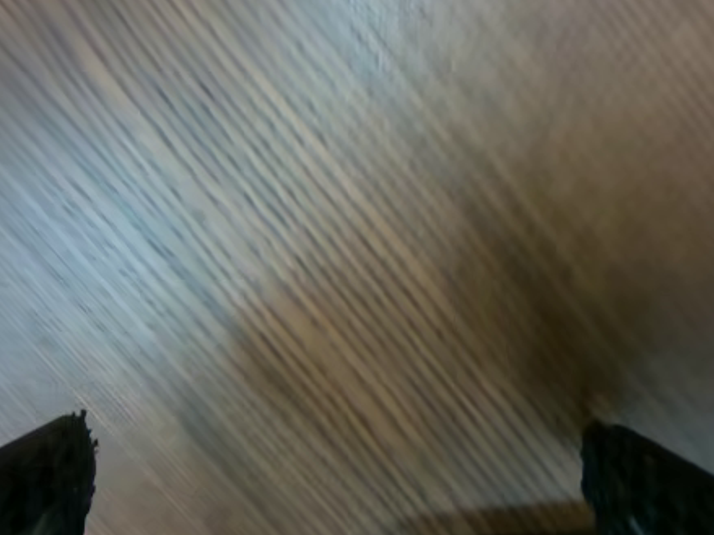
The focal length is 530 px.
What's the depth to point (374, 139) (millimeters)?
Point (374, 139) sits about 106 millimetres away.
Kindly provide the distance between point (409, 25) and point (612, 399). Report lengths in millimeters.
84 millimetres
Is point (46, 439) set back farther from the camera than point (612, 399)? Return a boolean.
False
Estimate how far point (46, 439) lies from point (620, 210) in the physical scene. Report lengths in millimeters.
roughly 106 millimetres
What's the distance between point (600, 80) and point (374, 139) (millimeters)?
About 43 millimetres apart.
